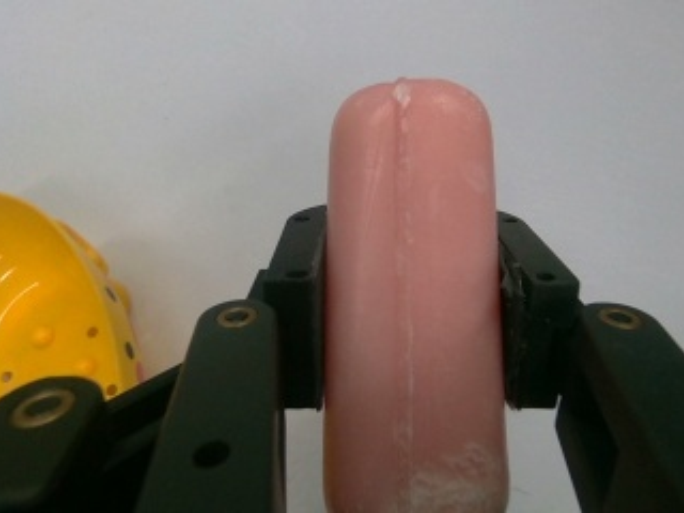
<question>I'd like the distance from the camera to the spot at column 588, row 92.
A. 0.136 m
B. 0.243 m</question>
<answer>B.</answer>
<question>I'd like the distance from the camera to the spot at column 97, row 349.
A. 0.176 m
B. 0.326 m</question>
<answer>A.</answer>
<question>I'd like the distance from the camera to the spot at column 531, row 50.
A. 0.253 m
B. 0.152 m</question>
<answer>A.</answer>
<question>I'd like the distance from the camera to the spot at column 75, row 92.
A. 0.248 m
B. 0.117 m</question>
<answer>A.</answer>
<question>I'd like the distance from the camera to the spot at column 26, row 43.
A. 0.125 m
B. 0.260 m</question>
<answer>B.</answer>
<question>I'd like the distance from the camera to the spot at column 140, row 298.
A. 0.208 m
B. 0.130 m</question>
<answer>A.</answer>
